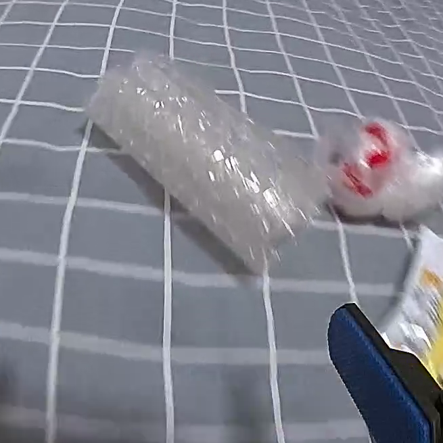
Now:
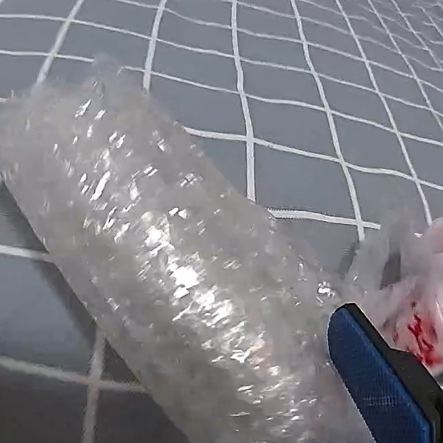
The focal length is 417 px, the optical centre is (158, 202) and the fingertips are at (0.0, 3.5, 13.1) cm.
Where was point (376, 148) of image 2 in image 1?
[330, 98]
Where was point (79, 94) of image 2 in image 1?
[133, 69]
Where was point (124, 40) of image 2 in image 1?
[153, 39]
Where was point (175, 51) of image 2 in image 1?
[187, 44]
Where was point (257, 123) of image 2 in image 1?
[247, 85]
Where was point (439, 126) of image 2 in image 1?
[382, 84]
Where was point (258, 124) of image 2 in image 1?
[248, 85]
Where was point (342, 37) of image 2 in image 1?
[308, 28]
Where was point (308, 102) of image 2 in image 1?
[281, 71]
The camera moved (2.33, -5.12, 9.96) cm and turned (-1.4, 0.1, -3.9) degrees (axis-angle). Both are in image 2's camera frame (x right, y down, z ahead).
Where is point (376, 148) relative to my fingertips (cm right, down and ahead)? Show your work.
Same point in image 1: (330, 98)
Lens distortion: too large to triangulate
Estimated depth ≈ 20.1 cm
Right of the camera ≈ 11.7 cm
Down from the camera ≈ -2.9 cm
From the fingertips = (right, down, depth) - fingertips = (11.7, -2.9, 20.1) - (0.0, 3.5, 13.1) = (11.7, -6.4, 7.0) cm
Between the fingers? no
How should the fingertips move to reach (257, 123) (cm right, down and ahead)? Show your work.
Same point in image 1: (247, 85)
Lens distortion: too large to triangulate
Estimated depth ≈ 19.4 cm
Right of the camera ≈ 4.7 cm
Down from the camera ≈ -3.8 cm
From the fingertips = (right, down, depth) - fingertips = (4.7, -3.8, 19.4) - (0.0, 3.5, 13.1) = (4.7, -7.3, 6.3) cm
Between the fingers? no
